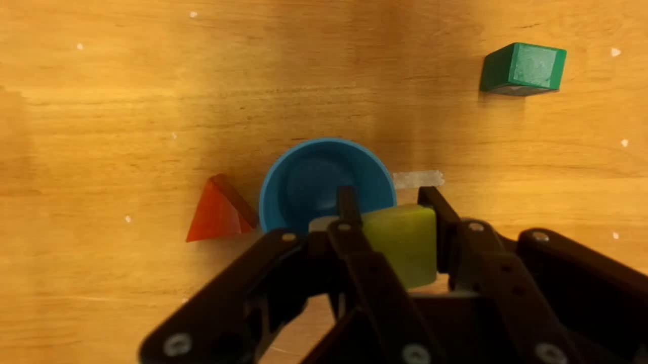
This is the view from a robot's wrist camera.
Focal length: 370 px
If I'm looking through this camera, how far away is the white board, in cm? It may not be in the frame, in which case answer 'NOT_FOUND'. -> NOT_FOUND
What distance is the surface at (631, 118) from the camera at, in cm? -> 30.5 cm.
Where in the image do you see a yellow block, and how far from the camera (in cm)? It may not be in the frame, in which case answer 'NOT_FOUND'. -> (405, 242), 15.1 cm
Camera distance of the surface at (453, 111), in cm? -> 29.7 cm.
